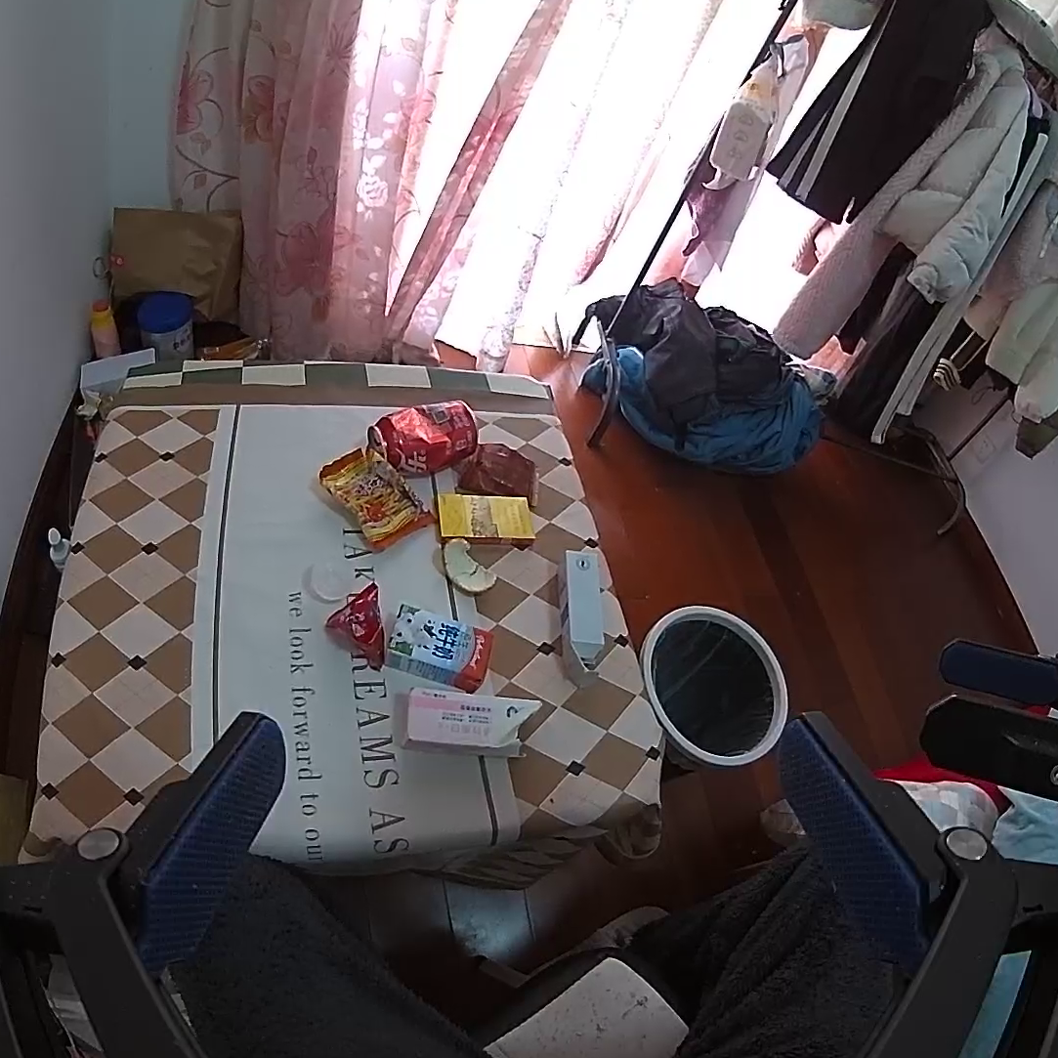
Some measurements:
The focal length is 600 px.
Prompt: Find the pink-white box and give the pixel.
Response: (464, 722)

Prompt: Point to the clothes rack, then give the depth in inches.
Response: (965, 173), 29 inches

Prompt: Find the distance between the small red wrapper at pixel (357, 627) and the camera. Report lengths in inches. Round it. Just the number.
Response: 19

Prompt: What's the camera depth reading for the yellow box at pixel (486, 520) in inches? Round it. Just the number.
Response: 24

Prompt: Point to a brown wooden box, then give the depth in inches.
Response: not found

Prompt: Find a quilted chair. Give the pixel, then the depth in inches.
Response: not in view

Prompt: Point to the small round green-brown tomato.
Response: no small round green-brown tomato visible

